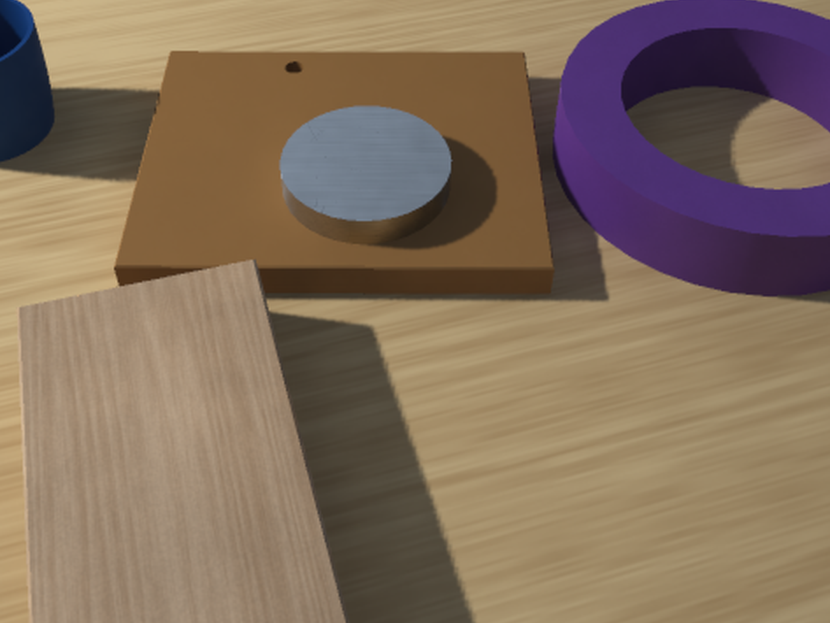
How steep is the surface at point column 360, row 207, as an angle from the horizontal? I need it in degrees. 0°
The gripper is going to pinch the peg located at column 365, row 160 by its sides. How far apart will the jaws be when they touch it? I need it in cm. 4.9cm
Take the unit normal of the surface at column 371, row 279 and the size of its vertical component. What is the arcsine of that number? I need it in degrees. 0°
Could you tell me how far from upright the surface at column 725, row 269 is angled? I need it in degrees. 0°
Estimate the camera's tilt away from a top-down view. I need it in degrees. 40°
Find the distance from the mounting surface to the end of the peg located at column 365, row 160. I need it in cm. 0.9cm
